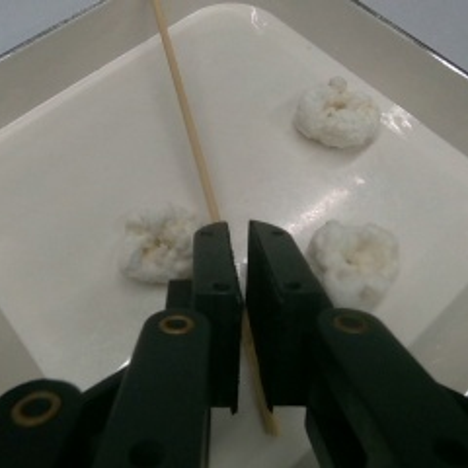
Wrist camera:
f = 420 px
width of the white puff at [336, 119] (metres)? 0.023
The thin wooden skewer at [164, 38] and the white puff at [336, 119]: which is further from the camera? thin wooden skewer
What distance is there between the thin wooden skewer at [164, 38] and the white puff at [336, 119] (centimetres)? 6.9
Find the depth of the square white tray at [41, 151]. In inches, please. 5.3
